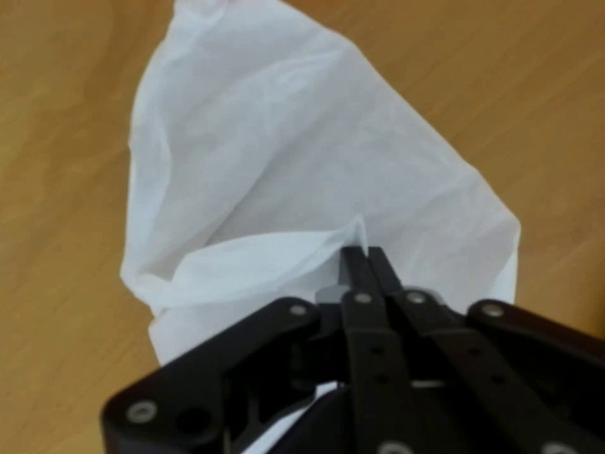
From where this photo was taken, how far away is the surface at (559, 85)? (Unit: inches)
7 inches
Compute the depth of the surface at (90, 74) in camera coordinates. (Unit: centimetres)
14 centimetres
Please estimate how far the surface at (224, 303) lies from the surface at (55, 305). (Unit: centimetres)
6 centimetres
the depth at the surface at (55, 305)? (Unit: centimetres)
16 centimetres
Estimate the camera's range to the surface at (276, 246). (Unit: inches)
7 inches
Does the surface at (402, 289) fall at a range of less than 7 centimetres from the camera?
no
